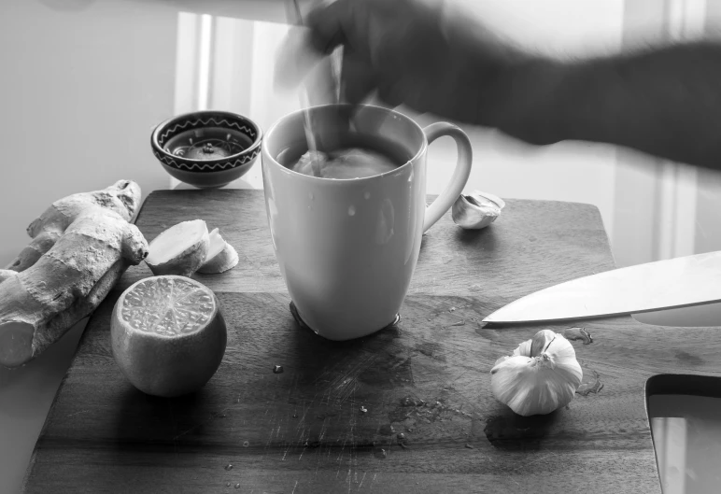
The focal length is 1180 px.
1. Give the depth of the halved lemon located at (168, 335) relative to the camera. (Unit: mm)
Roughly 611mm.
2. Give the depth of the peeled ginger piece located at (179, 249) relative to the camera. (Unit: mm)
Roughly 714mm.
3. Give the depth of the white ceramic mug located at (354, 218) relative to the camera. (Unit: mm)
Roughly 614mm.
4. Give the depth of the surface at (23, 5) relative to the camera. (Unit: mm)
Roughly 1114mm.
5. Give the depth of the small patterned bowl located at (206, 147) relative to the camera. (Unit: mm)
Roughly 834mm.
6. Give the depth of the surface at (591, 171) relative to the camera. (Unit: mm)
Roughly 916mm.
